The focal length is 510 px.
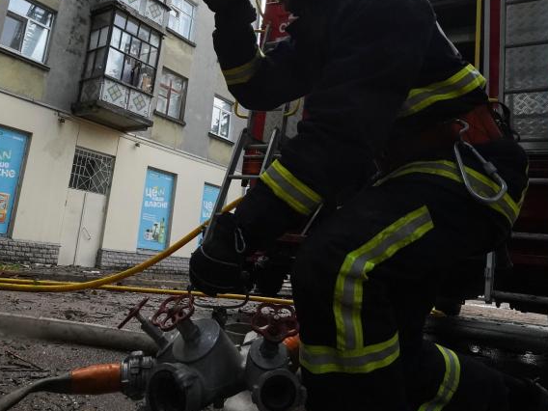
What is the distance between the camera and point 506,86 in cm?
377

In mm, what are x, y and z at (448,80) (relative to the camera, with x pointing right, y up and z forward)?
(612, 452, 1782)

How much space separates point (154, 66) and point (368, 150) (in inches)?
592

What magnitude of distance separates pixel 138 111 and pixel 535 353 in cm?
1179

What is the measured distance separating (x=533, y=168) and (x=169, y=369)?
292 centimetres

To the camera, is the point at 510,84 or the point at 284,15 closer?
the point at 510,84

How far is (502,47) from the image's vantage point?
152 inches

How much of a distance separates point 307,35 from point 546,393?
1.63m

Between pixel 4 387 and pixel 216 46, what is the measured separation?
1.85m

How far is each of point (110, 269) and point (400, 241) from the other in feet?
45.4

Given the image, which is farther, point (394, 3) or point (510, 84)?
point (510, 84)

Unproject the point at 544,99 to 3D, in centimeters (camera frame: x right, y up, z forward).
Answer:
(194, 79, 368)

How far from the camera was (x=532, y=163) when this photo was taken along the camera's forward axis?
3582mm

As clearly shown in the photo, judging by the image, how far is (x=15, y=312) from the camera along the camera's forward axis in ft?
13.9

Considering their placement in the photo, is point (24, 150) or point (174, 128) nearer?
point (24, 150)

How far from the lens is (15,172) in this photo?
12.4 m

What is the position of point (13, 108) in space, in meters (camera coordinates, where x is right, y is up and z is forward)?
(-6.57, 2.49, 12.23)

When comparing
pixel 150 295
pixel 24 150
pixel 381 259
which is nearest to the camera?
pixel 381 259

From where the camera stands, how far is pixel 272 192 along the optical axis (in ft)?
5.04

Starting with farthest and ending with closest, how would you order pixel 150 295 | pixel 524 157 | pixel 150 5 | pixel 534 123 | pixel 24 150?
pixel 150 5
pixel 24 150
pixel 150 295
pixel 534 123
pixel 524 157

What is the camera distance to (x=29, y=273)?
358 inches

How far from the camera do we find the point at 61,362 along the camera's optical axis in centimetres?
293

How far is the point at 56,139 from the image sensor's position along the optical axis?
43.6 feet
